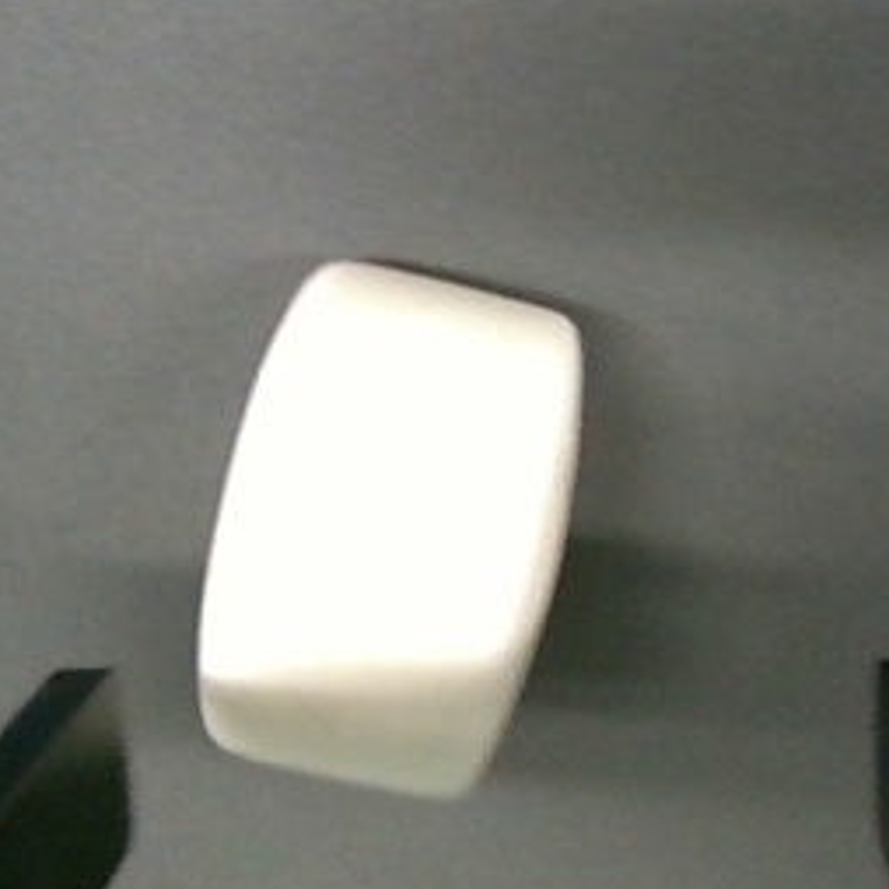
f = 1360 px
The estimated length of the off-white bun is 0.059 m.
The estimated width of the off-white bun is 0.038 m.
